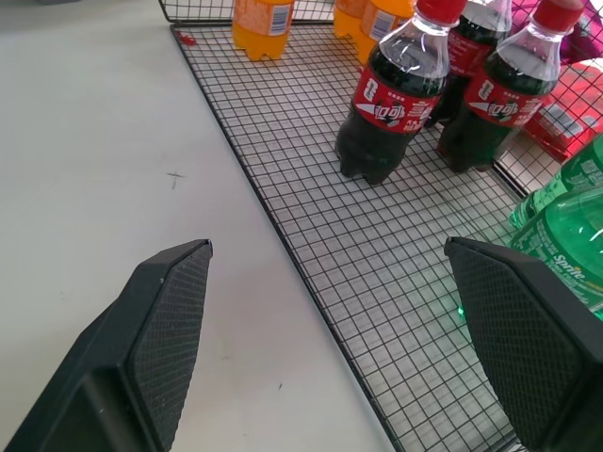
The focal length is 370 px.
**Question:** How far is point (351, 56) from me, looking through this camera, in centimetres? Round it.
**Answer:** 47 cm.

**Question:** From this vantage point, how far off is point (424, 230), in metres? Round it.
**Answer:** 0.32 m.

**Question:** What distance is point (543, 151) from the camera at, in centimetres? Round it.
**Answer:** 44 cm.

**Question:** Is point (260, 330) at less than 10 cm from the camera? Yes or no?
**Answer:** No.

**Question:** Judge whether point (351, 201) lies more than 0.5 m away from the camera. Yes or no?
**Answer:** No.

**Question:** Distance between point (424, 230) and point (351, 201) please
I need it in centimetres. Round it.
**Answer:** 7 cm.

